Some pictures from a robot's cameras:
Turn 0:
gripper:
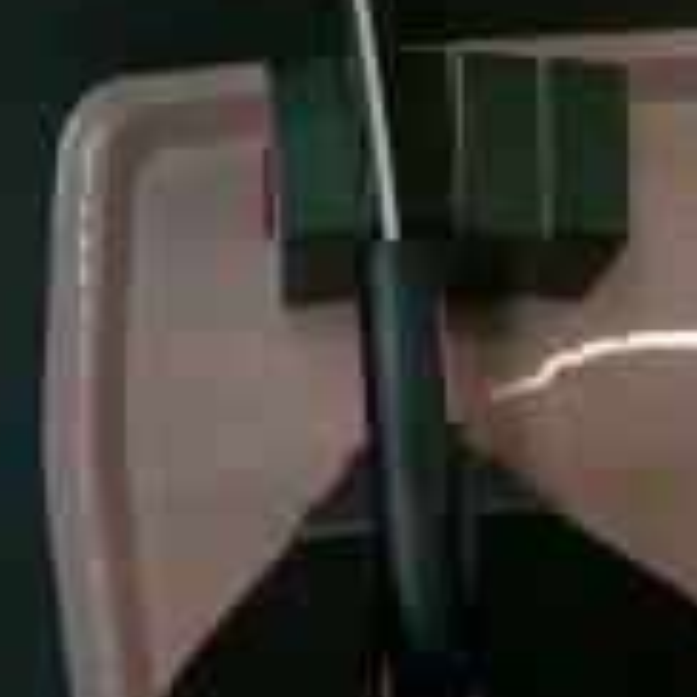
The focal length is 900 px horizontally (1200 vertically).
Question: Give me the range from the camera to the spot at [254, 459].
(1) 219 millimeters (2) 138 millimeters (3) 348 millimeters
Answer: 1

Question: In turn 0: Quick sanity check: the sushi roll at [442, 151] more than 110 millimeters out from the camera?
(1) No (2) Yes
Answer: 2

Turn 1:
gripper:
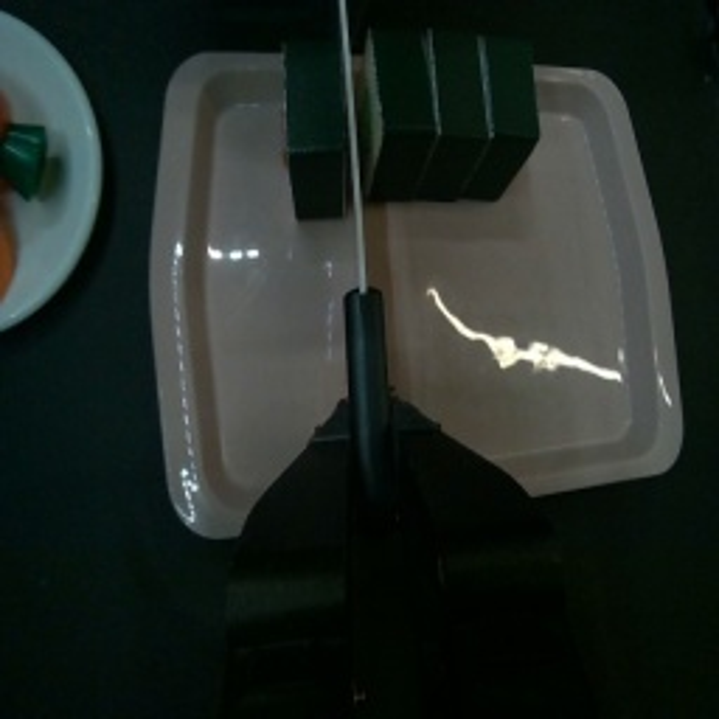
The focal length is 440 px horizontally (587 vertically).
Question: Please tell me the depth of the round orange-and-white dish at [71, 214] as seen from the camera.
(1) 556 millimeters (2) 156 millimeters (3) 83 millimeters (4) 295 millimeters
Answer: 2

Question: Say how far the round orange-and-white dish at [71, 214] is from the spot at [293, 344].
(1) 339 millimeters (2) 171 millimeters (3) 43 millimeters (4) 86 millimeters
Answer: 4

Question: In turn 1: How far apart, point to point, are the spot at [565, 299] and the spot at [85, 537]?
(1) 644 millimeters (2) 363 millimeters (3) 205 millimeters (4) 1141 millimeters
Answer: 3

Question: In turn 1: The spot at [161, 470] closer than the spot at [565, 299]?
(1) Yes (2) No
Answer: 1

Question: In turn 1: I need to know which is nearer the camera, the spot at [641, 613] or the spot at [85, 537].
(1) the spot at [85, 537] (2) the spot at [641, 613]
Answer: 1

